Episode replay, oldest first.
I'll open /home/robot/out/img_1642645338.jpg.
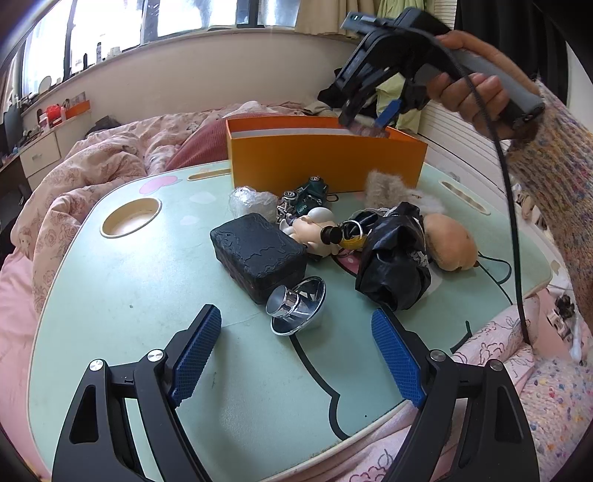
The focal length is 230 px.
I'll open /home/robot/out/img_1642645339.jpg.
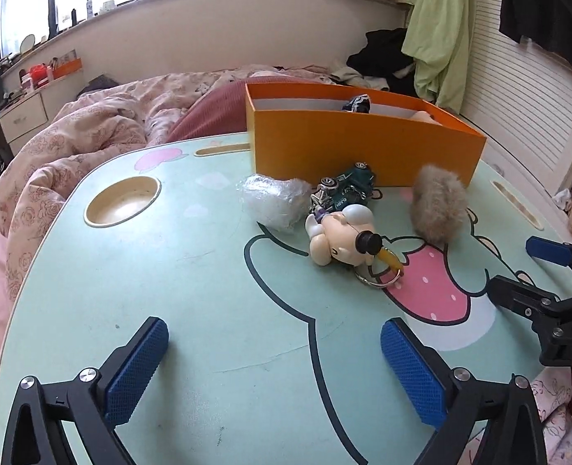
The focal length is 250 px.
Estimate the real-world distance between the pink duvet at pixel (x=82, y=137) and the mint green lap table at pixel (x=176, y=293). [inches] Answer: 17
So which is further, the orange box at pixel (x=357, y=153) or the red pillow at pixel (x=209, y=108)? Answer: red pillow
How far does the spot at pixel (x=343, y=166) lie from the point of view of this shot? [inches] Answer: 8
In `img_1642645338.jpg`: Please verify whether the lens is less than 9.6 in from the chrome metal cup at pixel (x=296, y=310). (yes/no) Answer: Yes
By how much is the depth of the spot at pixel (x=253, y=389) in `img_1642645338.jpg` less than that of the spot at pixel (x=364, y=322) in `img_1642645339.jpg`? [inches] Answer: 1
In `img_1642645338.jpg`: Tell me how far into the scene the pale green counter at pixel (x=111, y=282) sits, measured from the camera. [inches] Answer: 5
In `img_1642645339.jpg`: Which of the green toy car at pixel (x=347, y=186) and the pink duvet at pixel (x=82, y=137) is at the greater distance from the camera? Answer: pink duvet
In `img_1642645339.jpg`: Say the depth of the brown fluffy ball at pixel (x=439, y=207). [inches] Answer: 6
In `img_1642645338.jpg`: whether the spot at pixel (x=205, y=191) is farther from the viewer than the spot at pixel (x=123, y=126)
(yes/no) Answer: No
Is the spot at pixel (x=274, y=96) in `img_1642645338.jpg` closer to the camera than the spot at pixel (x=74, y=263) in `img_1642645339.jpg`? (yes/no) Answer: No
